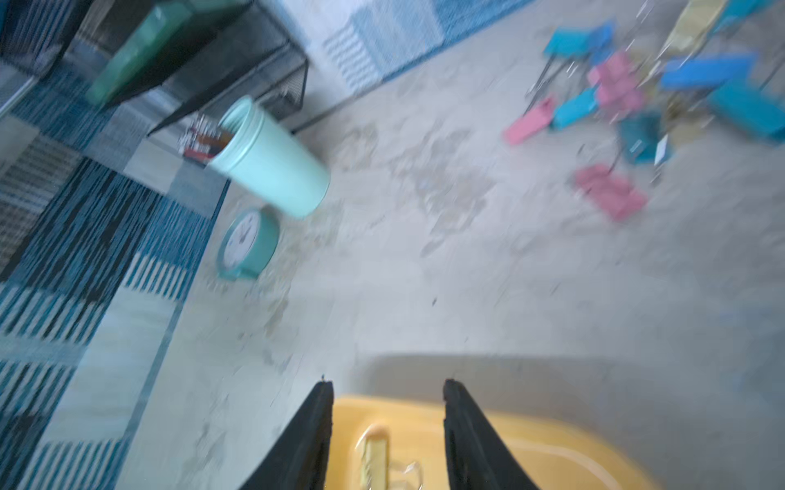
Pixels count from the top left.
To aim the arm at the pink clip at (538,118), jog it 16.4 centimeters to the right and 6.7 centimeters up.
Looking down the gripper's axis, the fingertips are behind the pink clip at (538,118) by 27.1 centimeters.
